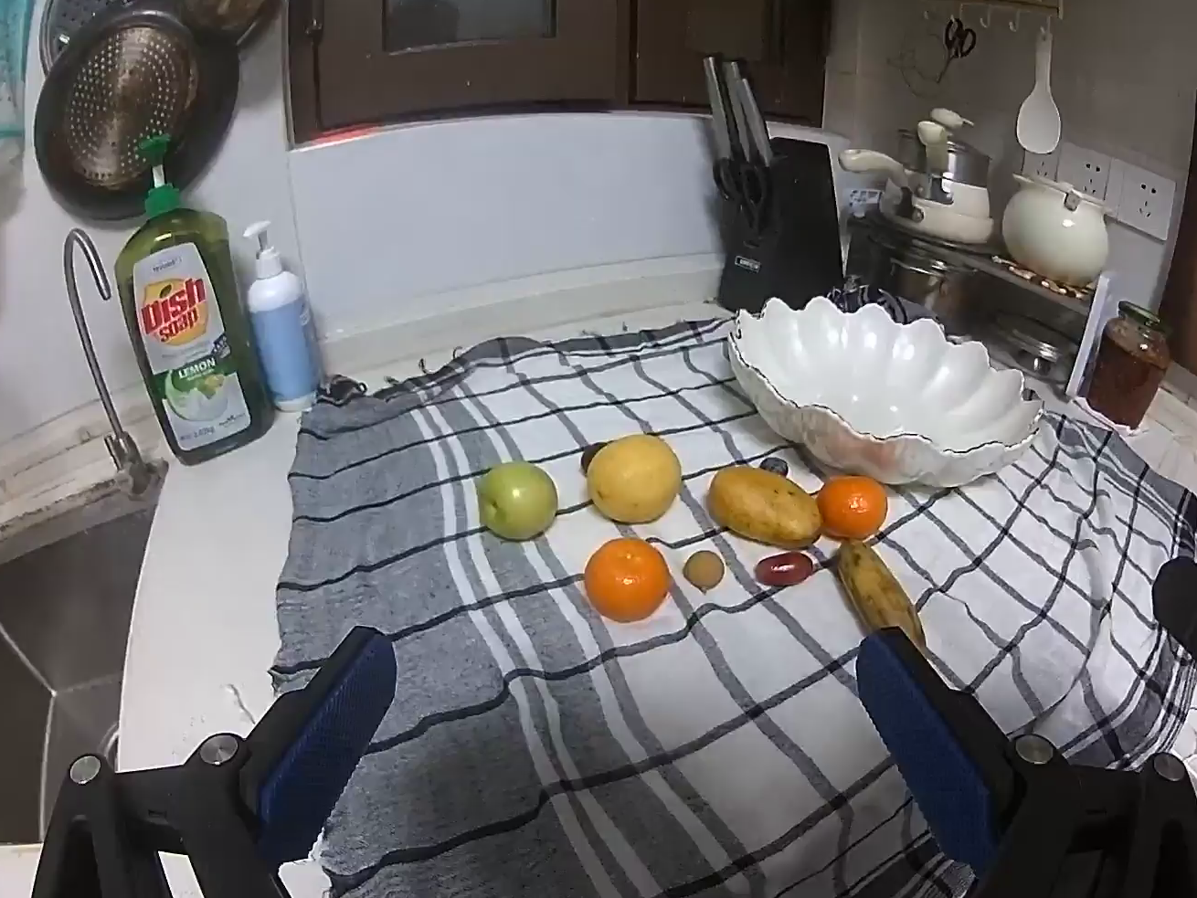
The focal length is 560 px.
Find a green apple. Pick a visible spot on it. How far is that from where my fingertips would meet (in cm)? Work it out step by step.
Where the fingertips would meet: pixel (625, 618), depth ≈ 13.1 cm
Green apple: pixel (518, 495), depth ≈ 33.1 cm
Ahead = object depth - fingertip depth = 33.1 - 13.1 = 20.0 cm
Right of the fingertips ≈ -6.4 cm
Down from the fingertips ≈ -2.0 cm
Distance = √(ahead² + right² + down²) = √(20.0² + (-6.4)² + (-2.0)²) = 21.1 cm
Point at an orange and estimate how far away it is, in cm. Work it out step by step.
Position in the image: (624, 574)
Edge pixels: (596, 609), (655, 550)
Size in pixels = √((655 - 596)² + (609 - 550)²) = 83 px
Actual size ≈ 4.4 cm
Distance = focal length · actual size / size in pixels = 560 · 4.4 / 83 = 29.7 cm
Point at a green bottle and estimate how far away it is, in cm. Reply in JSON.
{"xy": [173, 269], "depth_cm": 32.2}
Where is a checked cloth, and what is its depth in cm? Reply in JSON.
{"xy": [660, 825], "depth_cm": 20.6}
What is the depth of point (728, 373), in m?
0.547
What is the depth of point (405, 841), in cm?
18.9
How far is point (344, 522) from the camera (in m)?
0.355
